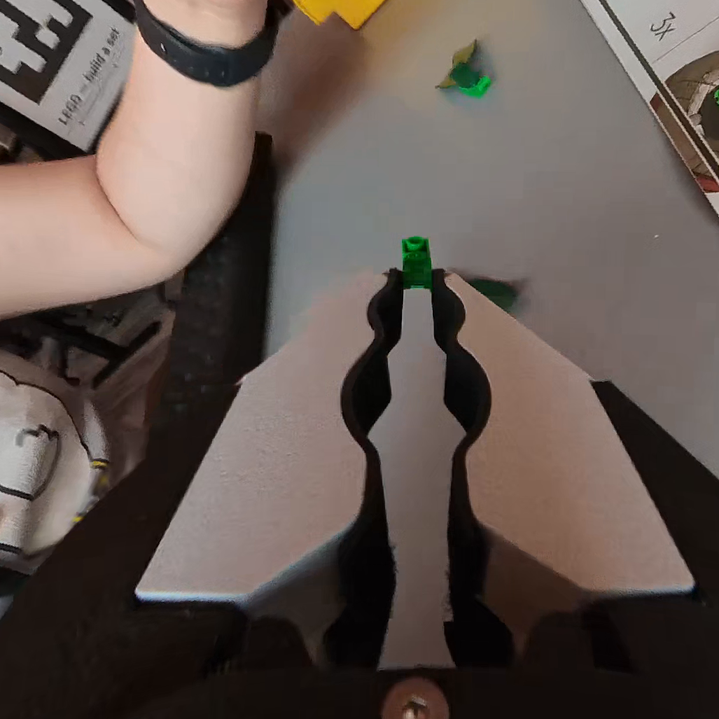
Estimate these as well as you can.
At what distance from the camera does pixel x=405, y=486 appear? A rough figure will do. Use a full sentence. Seen from the camera, pixel x=405, y=486 lies at a depth of 22 centimetres.
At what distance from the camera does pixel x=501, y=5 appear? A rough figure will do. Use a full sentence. Seen from the camera, pixel x=501, y=5 lies at a depth of 32 centimetres.
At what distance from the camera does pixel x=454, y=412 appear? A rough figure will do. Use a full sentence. Seen from the camera, pixel x=454, y=412 lies at a depth of 11 centimetres.
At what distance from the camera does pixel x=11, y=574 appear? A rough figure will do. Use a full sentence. Seen from the camera, pixel x=11, y=574 lies at a depth of 34 centimetres.
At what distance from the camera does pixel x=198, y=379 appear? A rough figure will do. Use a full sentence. Seen from the camera, pixel x=198, y=379 lies at a depth of 35 centimetres.
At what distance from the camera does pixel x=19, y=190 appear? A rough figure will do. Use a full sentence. Seen from the camera, pixel x=19, y=190 lies at a depth of 39 centimetres.
